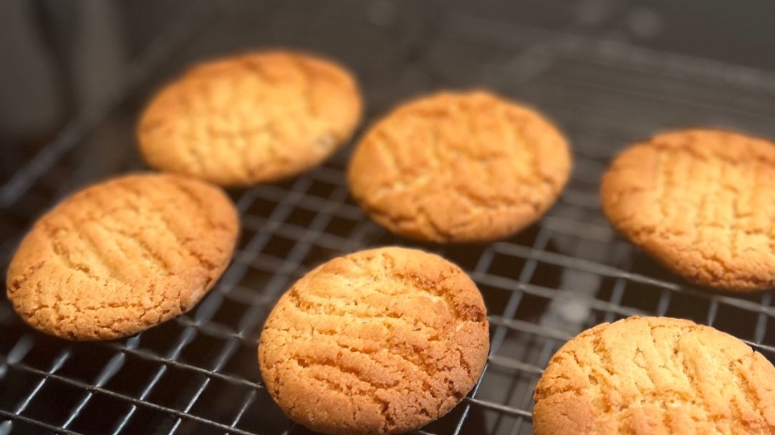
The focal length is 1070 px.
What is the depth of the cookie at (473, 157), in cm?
32.9
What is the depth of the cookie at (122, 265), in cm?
29.9
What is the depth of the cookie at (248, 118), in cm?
35.1
